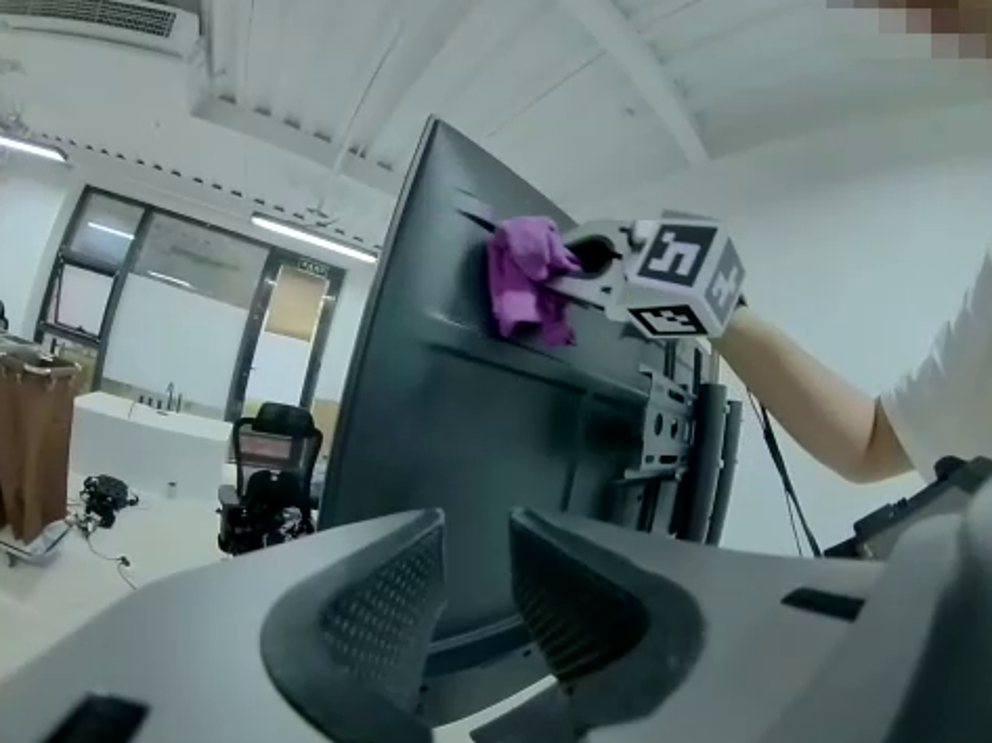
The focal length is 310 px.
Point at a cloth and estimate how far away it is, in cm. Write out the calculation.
Pixel: (527, 252)
Endpoints: (532, 217), (532, 324)
Apparent span = 324 - 217 = 107 px
True span ≈ 12.1 cm
Distance = focal length · true span / apparent span = 310 · 12.1 / 107 = 35.1 cm
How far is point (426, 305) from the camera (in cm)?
33.7
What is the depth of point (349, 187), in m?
2.758
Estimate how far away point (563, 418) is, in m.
0.465
